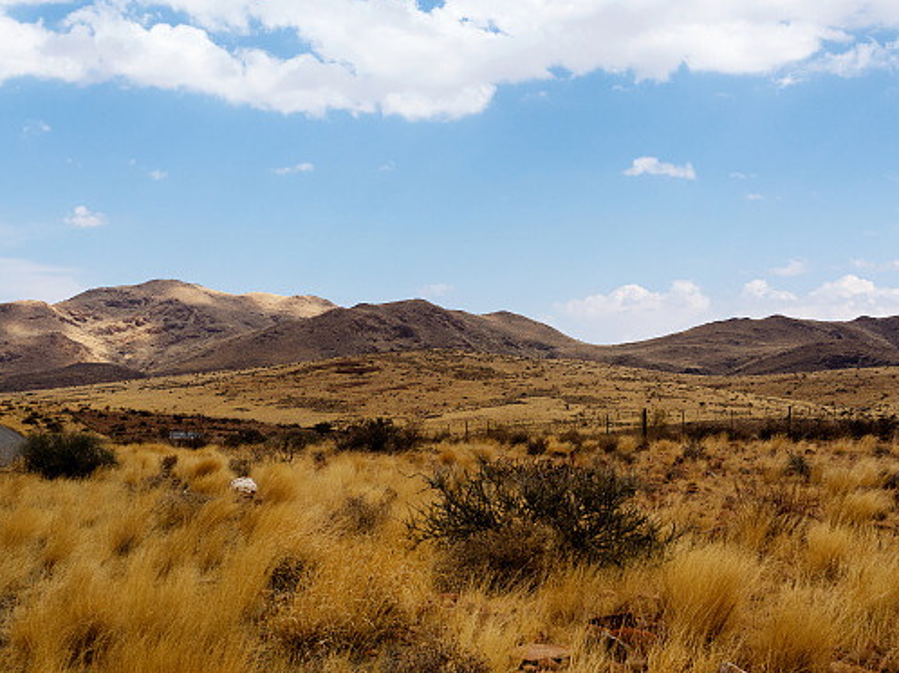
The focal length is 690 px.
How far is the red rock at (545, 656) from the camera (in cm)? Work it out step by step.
Edges: (520, 652), (571, 656)
Actual span: about 35.0 cm
Span in the image = sqrt((571 - 520)^2 + (656 - 652)^2) = 51 px
Depth = focal length * actual span / span in the image = 690 * 35.0 / 51 = 473.5 cm
